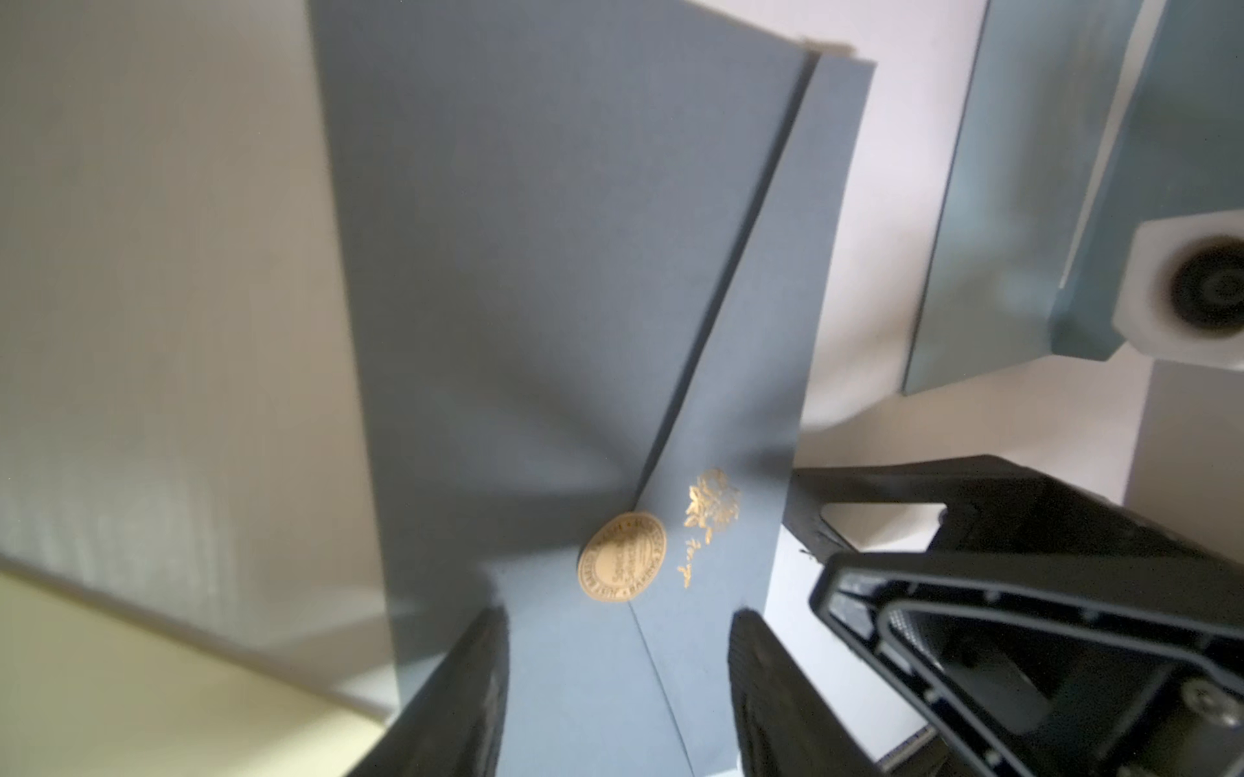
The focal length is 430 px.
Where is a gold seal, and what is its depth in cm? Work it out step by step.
Location: (624, 554)
Edges: (590, 595), (657, 519)
Apparent size = √((657 - 590)² + (595 - 519)²) = 101 px
Actual size ≈ 2.6 cm
Depth = focal length × actual size / apparent size = 430 × 2.6 / 101 = 11.1 cm
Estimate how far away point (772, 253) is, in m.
0.106
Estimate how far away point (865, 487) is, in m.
0.137
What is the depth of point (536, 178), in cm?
7.5
